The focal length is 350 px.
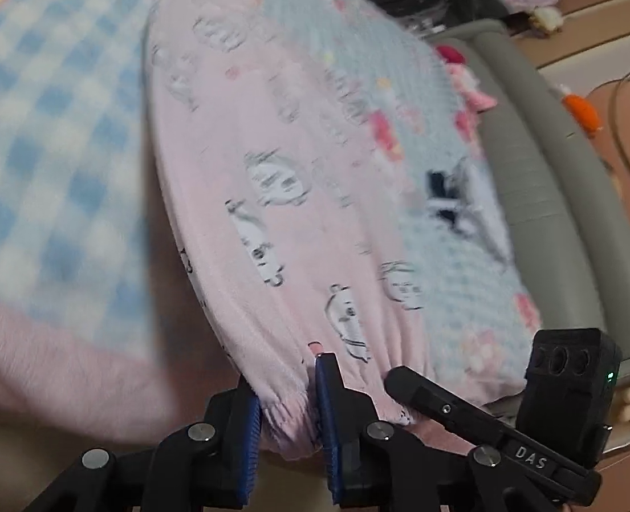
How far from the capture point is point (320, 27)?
51.6cm

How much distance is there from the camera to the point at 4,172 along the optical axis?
3.39 inches

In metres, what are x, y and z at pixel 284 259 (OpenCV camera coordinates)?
(-0.014, 0.002, 0.164)

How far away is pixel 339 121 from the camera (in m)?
0.34

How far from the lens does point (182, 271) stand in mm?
142

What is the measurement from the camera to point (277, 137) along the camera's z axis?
0.22m

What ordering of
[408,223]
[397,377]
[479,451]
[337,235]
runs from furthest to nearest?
1. [408,223]
2. [337,235]
3. [397,377]
4. [479,451]

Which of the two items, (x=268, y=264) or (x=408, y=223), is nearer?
(x=268, y=264)

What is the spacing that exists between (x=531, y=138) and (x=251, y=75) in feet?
3.88

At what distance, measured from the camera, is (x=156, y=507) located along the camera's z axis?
0.05 m

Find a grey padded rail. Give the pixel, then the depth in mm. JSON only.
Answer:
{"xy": [564, 215], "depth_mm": 896}

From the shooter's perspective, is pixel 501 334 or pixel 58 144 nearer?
pixel 58 144

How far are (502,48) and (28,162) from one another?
1709 millimetres

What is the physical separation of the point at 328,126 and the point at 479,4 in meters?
2.45

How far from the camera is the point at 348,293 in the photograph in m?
0.20

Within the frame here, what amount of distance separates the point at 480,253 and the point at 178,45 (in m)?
0.56

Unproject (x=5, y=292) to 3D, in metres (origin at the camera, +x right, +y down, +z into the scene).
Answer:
(-0.098, 0.010, 0.079)

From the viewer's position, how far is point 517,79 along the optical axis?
111.7 centimetres
